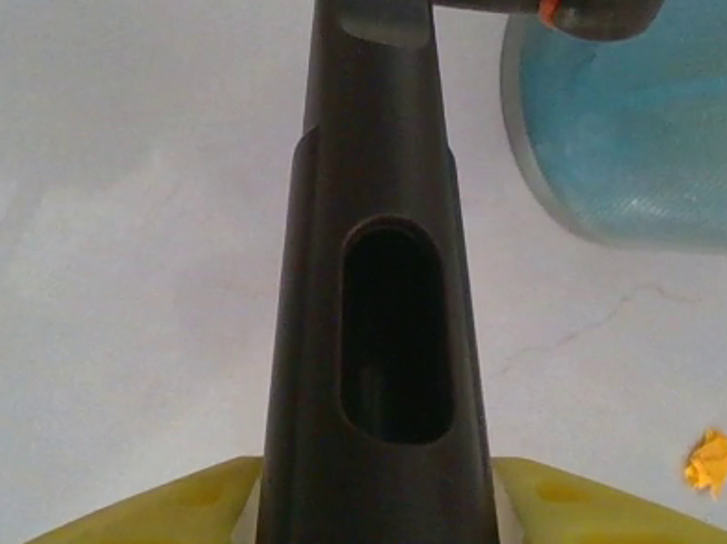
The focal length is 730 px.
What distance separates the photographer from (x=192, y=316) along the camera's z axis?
36.1 cm

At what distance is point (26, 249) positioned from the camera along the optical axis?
1.058 feet

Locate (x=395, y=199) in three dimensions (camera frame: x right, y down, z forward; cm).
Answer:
(0.4, -0.9, 9.2)

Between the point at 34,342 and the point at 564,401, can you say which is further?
the point at 564,401

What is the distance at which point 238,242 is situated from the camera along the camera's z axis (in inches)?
14.68

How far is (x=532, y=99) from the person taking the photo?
1.421 ft

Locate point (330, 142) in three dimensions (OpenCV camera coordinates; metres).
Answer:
(-0.004, -0.017, 0.097)

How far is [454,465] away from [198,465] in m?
0.312

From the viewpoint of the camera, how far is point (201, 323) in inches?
14.34

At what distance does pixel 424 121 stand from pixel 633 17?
0.066 meters

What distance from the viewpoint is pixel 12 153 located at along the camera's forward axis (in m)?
0.317

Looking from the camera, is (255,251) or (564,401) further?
(564,401)

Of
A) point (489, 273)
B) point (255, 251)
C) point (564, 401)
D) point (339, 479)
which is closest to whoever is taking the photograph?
point (339, 479)

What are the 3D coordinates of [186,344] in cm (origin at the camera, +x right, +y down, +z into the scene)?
(-8.6, 3.5, 36.1)

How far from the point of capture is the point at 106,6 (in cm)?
33.6

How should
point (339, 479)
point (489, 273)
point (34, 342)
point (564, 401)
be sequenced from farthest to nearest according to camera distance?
1. point (564, 401)
2. point (489, 273)
3. point (34, 342)
4. point (339, 479)

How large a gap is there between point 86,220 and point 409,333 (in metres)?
0.283

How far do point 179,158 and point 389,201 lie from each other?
28.4 cm

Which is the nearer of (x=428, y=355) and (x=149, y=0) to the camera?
(x=428, y=355)

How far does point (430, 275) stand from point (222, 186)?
292 mm

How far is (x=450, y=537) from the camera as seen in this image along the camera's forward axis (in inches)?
2.83

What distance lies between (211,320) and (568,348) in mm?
250

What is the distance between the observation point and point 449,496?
0.244 ft
